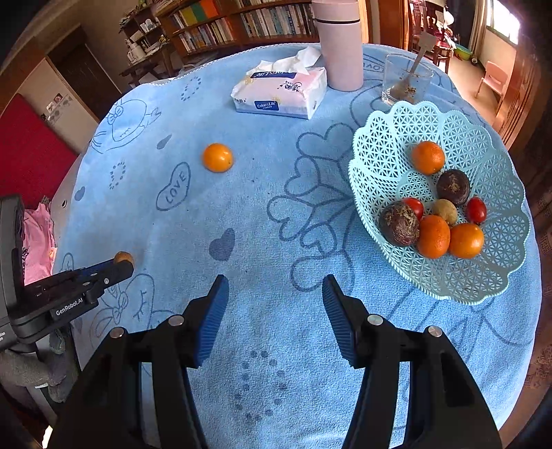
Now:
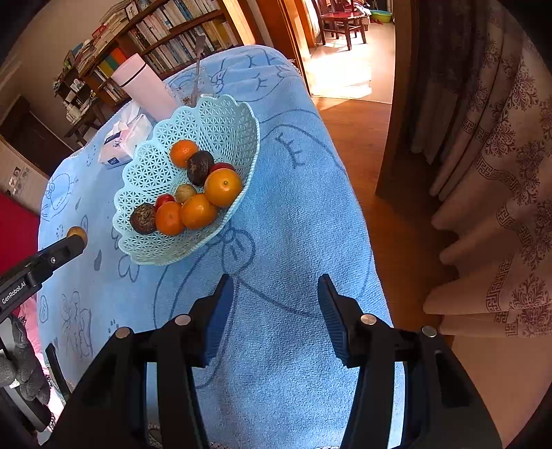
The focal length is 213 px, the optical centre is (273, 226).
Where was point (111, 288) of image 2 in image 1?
[263, 301]
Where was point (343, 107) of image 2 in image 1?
hidden
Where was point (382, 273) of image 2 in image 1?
hidden
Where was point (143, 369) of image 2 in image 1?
on the gripper
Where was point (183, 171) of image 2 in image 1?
[417, 175]
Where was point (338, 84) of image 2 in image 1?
hidden
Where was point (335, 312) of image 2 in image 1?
on the gripper
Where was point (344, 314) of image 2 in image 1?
on the gripper
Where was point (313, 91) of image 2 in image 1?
hidden
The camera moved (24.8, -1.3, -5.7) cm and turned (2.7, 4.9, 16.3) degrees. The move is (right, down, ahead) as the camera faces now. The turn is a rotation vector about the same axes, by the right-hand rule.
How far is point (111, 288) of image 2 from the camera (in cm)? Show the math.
In image 1: (263, 301)
Lens distortion: too large to triangulate
Depth by eye ≈ 24.8 cm
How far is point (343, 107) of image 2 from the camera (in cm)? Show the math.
In image 1: hidden, so can't triangulate
Depth by eye ≈ 117.6 cm
